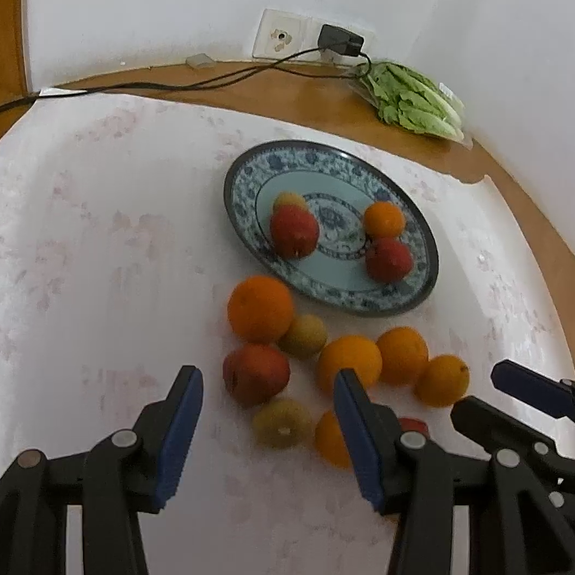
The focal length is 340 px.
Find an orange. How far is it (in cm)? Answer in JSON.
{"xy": [259, 304], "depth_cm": 16.4}
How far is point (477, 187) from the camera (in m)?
0.390
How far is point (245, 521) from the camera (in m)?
0.131
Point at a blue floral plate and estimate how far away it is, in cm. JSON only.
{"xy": [338, 186], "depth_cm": 27.8}
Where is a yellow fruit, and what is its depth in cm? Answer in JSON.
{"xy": [444, 380], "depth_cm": 17.1}
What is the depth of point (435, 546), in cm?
4.2
